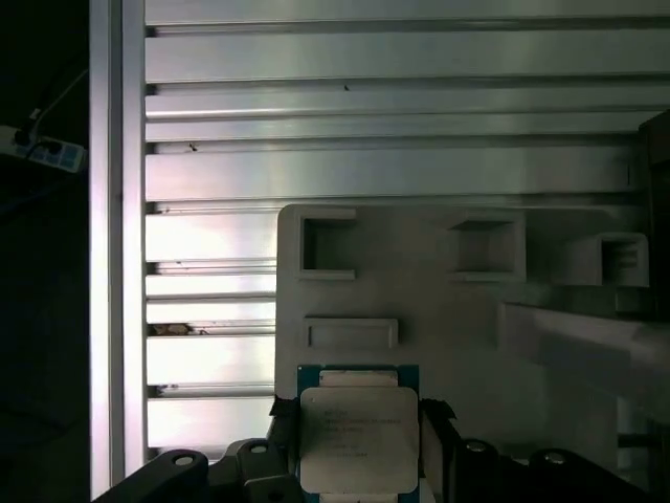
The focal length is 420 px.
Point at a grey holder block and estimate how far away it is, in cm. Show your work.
Location: (321, 332)
Endpoints: (302, 333), (397, 334)
Size in the image = sqrt((397 - 302)^2 + (334 - 333)^2) = 95 px
Physical size: about 5.6 cm
Distance from the camera = focal length * physical size / size in the image = 420 * 5.6 / 95 = 24.8 cm
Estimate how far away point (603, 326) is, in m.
0.157
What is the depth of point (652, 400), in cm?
12.8
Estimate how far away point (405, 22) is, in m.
0.275
